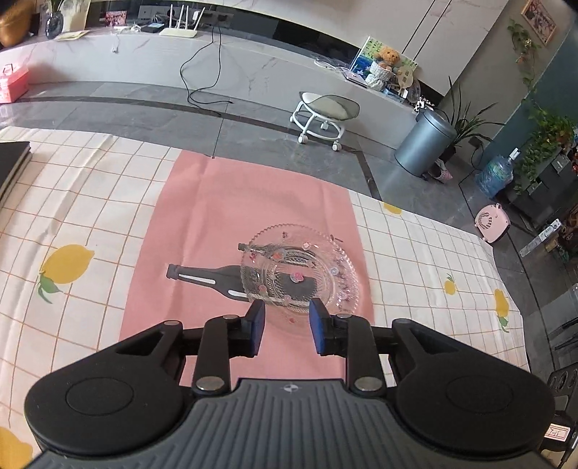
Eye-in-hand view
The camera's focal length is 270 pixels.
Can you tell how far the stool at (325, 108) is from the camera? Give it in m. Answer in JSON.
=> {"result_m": 1.126}
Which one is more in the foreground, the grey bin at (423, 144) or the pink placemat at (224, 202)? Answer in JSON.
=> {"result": "pink placemat"}
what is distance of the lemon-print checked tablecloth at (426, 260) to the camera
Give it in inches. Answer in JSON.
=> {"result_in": 17.0}
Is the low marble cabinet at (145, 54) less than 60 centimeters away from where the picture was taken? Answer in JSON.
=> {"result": false}
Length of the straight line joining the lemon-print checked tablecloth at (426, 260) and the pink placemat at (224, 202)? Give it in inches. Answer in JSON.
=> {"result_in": 13.7}
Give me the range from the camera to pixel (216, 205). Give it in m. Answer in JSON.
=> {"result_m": 0.337}
